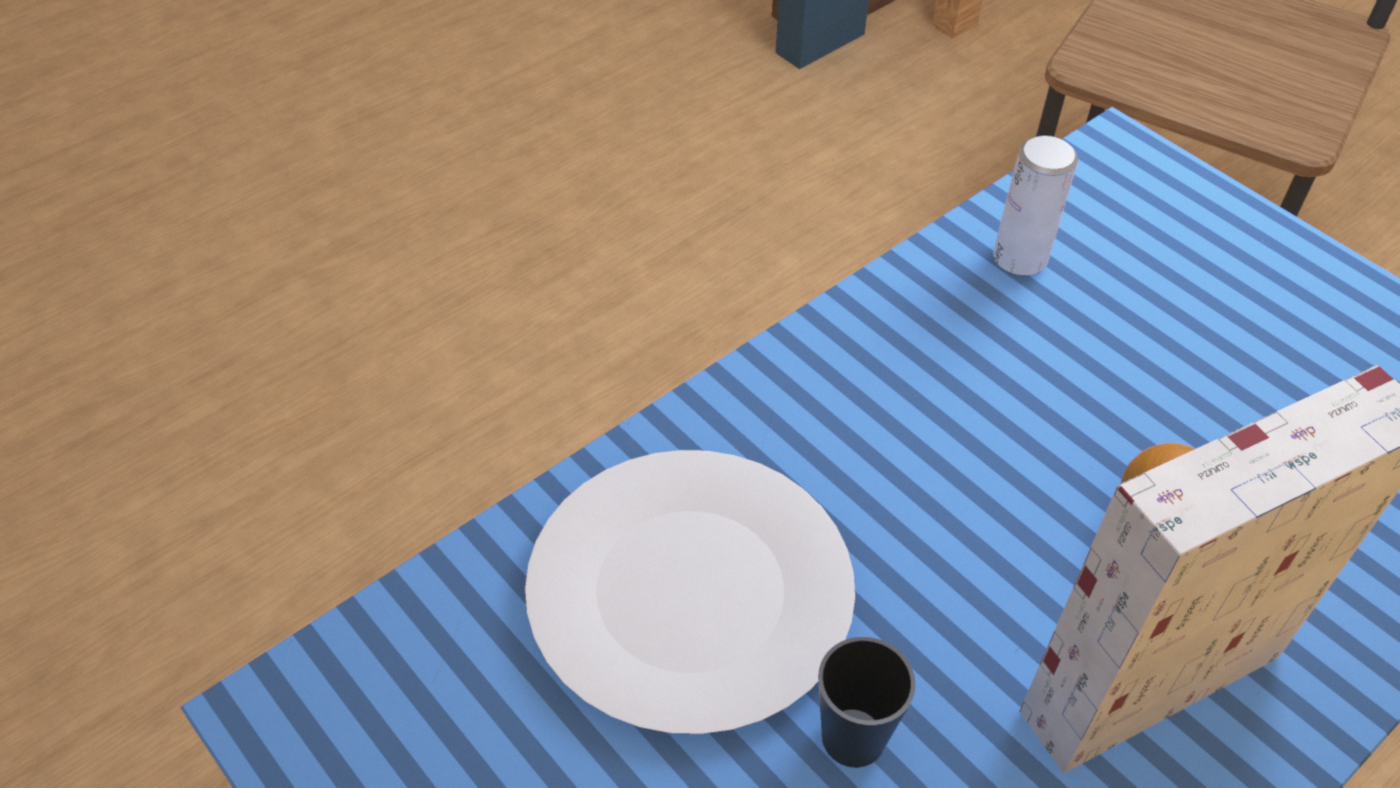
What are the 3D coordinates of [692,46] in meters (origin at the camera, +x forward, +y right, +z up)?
(2.795, -0.016, 0.740)

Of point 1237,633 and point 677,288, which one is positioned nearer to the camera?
point 1237,633

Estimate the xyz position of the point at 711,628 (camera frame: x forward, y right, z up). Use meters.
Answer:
(1.010, 0.009, -0.181)

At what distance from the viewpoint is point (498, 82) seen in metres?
2.707

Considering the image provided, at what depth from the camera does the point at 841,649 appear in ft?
2.983

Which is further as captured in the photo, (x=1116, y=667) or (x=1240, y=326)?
(x=1240, y=326)

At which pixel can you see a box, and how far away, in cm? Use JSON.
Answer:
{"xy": [1214, 565], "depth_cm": 76.5}

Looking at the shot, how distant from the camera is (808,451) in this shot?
1.127 meters

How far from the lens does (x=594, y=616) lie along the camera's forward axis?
1014 mm

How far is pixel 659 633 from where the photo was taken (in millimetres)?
1007

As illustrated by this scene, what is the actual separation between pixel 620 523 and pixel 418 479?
105.6 centimetres

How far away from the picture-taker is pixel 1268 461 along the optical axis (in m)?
0.765

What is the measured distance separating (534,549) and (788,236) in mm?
1471

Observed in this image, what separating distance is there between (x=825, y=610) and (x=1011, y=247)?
0.431 metres

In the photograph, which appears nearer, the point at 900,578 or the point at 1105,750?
the point at 1105,750

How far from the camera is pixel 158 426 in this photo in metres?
2.116

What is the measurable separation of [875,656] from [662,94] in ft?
6.401

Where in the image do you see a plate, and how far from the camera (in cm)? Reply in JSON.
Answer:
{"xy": [689, 591], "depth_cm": 103.1}

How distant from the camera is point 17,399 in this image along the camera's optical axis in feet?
7.049
